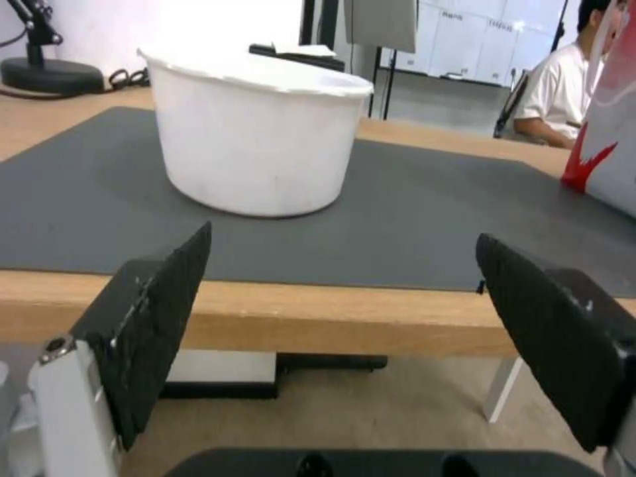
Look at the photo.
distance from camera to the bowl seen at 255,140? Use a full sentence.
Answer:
Judging by eye, the bowl seen at 255,140 is 26.2 cm from the camera.
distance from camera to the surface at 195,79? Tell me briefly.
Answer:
The surface at 195,79 is at a depth of 24.2 cm.
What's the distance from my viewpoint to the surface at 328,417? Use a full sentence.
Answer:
The estimated depth of the surface at 328,417 from the camera is 113.2 cm.
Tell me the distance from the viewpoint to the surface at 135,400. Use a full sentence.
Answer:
Relative to the camera, the surface at 135,400 sits at a depth of 7.9 cm.
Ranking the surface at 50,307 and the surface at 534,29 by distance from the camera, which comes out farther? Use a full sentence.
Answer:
Between the surface at 50,307 and the surface at 534,29, the object deeper in the scene is the surface at 534,29.
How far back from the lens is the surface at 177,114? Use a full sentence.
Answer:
The camera sees the surface at 177,114 at a depth of 26.4 cm.
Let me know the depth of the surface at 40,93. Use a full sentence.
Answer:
The surface at 40,93 has a depth from the camera of 53.1 cm.
